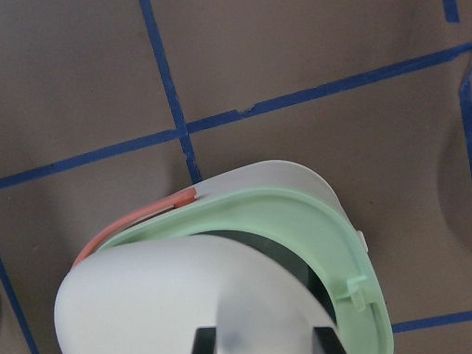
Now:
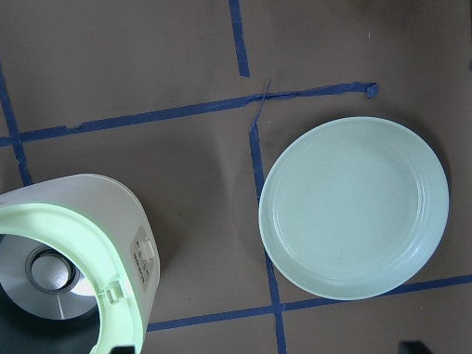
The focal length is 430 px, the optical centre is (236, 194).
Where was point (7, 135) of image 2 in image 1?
[173, 127]
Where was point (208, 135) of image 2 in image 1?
[406, 101]
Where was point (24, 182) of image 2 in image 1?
[193, 179]
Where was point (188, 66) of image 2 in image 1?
[379, 19]
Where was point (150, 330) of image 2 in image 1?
hidden
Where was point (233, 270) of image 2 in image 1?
[441, 266]
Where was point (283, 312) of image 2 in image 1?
out of view
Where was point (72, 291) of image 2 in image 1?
hidden
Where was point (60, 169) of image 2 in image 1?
[232, 160]
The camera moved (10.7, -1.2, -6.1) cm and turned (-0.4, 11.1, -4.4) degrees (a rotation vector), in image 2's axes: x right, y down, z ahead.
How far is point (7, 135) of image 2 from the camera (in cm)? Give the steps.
In image 1: (173, 127)
Lens distortion: small
Corrected for the turn = (173, 127) rotated by (0.4, -11.1, 4.4) degrees = (90, 112)
Shift in x = 90 - 7 = 83 px
Pixels from centre = 90 - 236 = -146 px
Depth = (focal length · move right - pixels from centre · move ahead) / shift = (430 · 10.7 - (-146) · (-6.1)) / 83 = (4601 - 890.6) / 83 = 3710.4 / 83 = 44.7 cm
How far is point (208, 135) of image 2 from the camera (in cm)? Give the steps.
In image 1: (406, 101)
Lens distortion: small
Corrected for the turn = (406, 101) rotated by (0.4, -11.1, 4.4) degrees = (322, 113)
Shift in x = 322 - 208 = 114 px
Pixels from centre = 322 - 236 = 86 px
Depth = (focal length · move right - pixels from centre · move ahead) / shift = (430 · 10.7 - 86 · (-6.1)) / 114 = (4601 - (-524.6)) / 114 = 5125.6 / 114 = 45.0 cm
